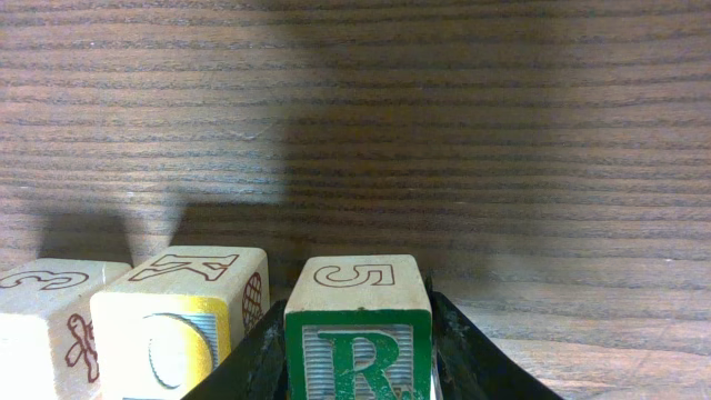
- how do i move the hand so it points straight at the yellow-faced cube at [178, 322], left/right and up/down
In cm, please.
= 3.5 left, 1.7 up
